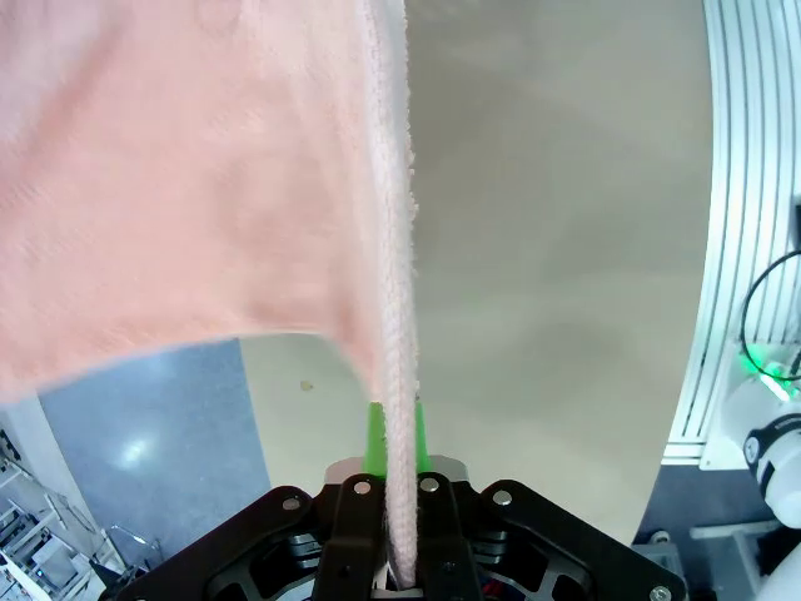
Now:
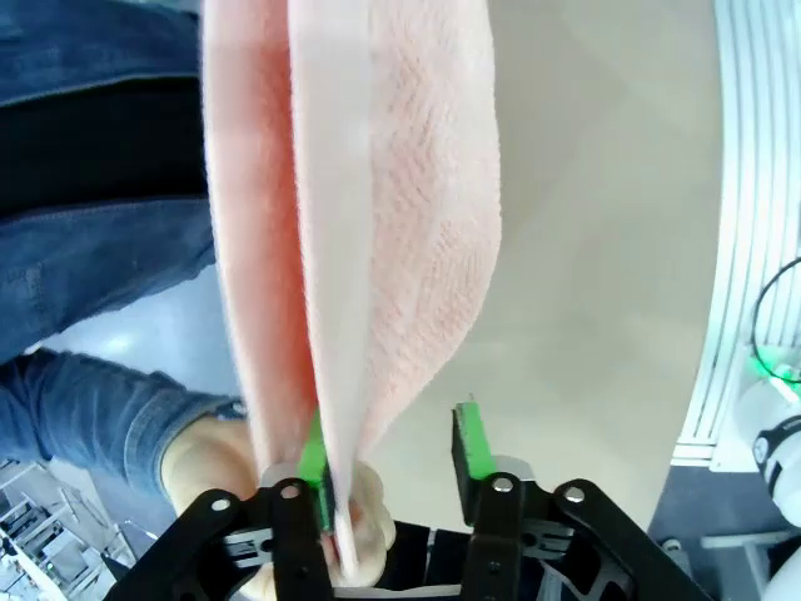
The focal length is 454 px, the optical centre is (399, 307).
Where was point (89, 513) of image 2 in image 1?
[76, 519]
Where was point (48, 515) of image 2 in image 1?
[35, 522]
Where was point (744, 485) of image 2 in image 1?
[733, 480]
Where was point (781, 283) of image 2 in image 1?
[771, 279]
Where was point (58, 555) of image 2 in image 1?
[47, 562]
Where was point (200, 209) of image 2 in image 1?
hidden
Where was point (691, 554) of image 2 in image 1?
[680, 545]
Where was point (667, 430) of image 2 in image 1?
[655, 433]
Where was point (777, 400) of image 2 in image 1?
[768, 398]
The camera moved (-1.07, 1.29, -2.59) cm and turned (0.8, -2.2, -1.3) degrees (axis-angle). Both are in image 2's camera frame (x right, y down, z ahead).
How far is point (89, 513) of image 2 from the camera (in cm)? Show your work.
In image 1: (76, 519)
Lens distortion: too large to triangulate
Depth ≈ 303.2 cm
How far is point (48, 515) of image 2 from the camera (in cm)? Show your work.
In image 1: (35, 522)
Lens distortion: too large to triangulate
Depth ≈ 339.1 cm
